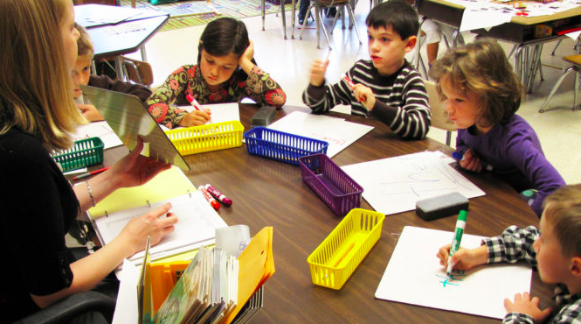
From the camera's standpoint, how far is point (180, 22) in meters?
6.52

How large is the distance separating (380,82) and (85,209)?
3.92ft

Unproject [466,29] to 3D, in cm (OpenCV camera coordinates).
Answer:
(124, -93, 330)

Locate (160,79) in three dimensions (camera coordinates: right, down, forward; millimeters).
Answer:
(-1239, -786, 4461)

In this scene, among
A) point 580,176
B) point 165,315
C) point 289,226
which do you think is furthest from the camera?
point 580,176

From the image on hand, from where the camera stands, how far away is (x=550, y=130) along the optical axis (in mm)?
3303

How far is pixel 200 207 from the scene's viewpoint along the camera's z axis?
1173mm

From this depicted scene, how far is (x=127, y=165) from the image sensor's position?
1.25 metres

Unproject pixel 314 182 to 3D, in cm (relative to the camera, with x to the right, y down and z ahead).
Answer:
(7, 5, 125)

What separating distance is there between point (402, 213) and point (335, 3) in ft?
15.0

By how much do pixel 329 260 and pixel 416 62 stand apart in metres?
3.51

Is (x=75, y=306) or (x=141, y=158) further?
(x=141, y=158)

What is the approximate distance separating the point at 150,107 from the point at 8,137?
3.22 ft

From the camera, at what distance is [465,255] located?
95 cm

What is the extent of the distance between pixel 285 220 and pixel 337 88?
887 millimetres

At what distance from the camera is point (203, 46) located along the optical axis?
1964 mm

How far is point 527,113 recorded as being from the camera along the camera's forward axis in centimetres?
358

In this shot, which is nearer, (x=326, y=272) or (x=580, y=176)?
(x=326, y=272)

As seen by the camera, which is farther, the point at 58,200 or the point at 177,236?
the point at 177,236

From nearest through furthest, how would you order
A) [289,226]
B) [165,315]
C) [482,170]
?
[165,315], [289,226], [482,170]

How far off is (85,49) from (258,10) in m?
5.55

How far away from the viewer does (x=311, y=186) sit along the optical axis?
1270 millimetres

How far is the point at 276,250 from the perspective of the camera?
1039 mm
